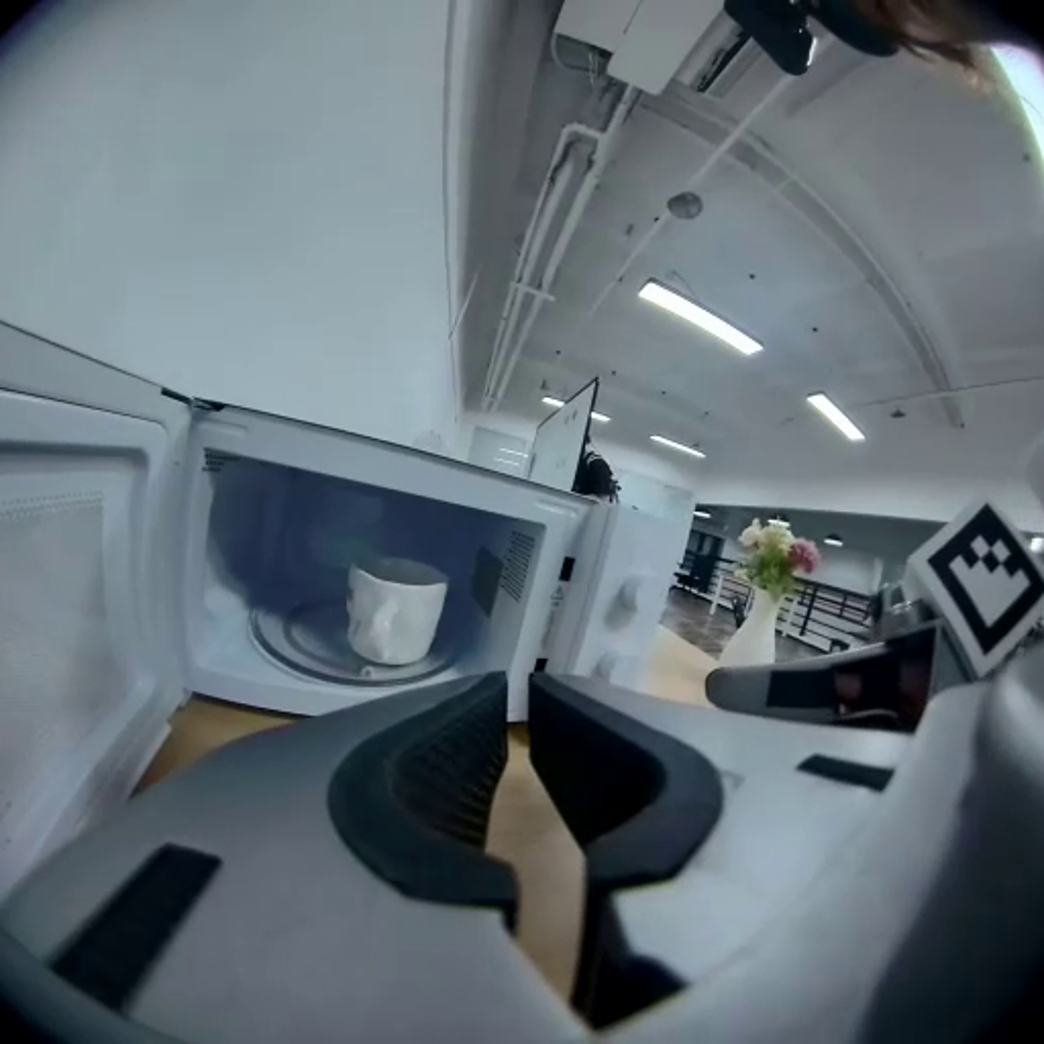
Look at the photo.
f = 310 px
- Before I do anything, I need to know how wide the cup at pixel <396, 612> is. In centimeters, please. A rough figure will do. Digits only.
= 9
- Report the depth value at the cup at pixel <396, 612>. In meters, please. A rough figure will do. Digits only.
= 0.26
